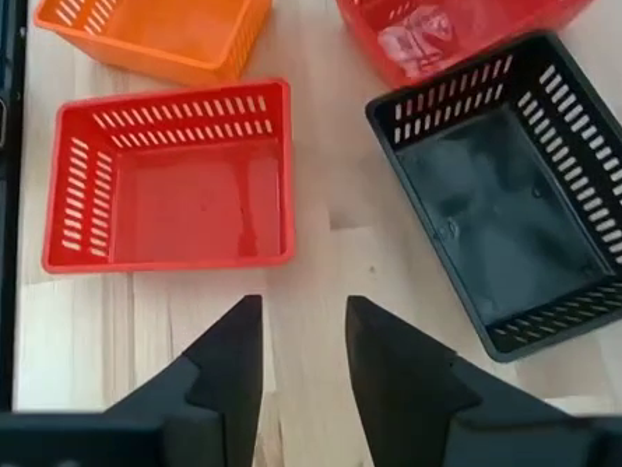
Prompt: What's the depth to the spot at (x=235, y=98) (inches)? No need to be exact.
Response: From where the picture was taken, the spot at (x=235, y=98) is about 11 inches away.

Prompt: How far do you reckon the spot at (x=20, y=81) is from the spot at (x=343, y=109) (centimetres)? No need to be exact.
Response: The spot at (x=343, y=109) lies at a distance from the spot at (x=20, y=81) of about 28 centimetres.

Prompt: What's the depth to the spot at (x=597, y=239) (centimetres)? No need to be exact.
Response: The spot at (x=597, y=239) sits 29 centimetres from the camera.

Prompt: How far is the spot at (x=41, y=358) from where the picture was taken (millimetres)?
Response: The camera sees the spot at (x=41, y=358) at a depth of 302 millimetres.

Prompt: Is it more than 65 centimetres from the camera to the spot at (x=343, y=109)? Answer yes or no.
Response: no

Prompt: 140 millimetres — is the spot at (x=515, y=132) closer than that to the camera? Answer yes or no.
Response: no

